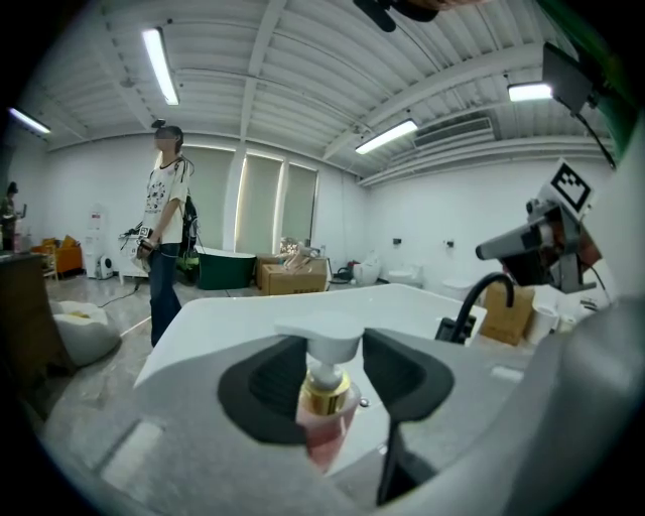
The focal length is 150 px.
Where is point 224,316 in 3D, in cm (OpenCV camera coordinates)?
(-46.9, 28.3, 57.9)

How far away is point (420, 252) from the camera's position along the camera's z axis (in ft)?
9.030

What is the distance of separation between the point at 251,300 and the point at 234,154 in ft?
9.984

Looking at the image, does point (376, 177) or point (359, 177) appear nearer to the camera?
point (376, 177)

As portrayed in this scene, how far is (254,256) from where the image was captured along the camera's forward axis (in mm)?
2344

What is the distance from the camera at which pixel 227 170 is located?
232.3cm

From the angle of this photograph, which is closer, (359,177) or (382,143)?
(382,143)

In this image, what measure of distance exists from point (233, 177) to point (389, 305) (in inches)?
124.25

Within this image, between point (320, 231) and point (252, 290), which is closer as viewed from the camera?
point (252, 290)

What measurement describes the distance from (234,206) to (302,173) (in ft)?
5.249

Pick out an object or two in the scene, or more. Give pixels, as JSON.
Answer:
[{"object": "bottle", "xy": [326, 403]}, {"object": "person", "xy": [164, 242]}]

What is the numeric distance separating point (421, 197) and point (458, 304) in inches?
104.75

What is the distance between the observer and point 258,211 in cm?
276.5

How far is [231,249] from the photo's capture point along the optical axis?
99.52 inches

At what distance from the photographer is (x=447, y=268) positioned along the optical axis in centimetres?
227.2

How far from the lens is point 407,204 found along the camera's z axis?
9.849 ft

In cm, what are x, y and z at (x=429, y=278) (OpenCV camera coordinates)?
(192.4, 46.2, 256.2)

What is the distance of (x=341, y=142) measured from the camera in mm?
2342
